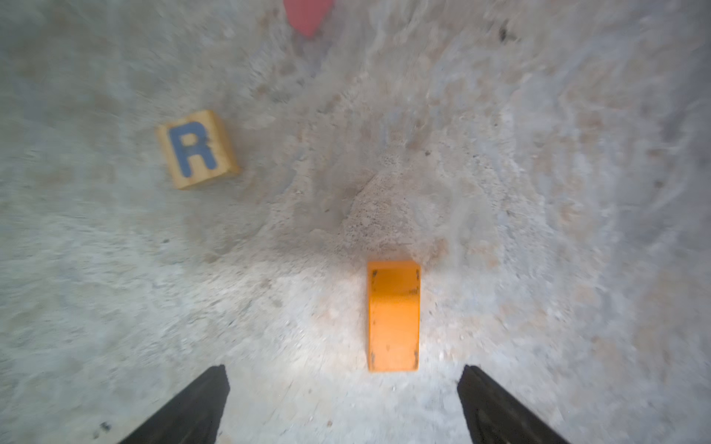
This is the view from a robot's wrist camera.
What's the z-distance of the marble-patterned counter at (x=538, y=192) from the camera? (in cm)
around 14.6 cm
the depth at the pink wooden block at (x=307, y=16)? (in cm)
around 12.8 cm
Compute the depth of the orange-yellow rectangular wooden block at (x=393, y=315) in camera coordinates. (in cm)
around 13.8 cm
